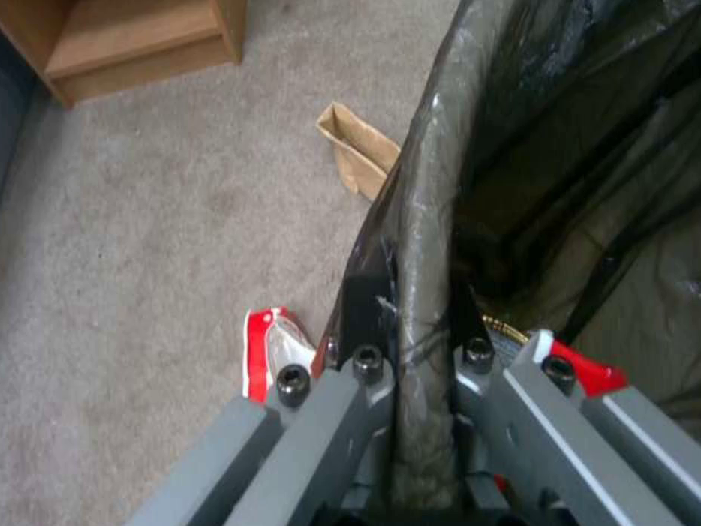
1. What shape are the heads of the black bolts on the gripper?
Round
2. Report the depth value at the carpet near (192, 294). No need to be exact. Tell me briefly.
Looks like 56 centimetres.
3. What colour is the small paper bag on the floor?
The small paper bag is light brown.
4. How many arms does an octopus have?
Eight
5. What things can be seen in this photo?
Carpet, wooden furniture, a paper bag, a dark plastic liner, red-and-white items, metal gripper parts
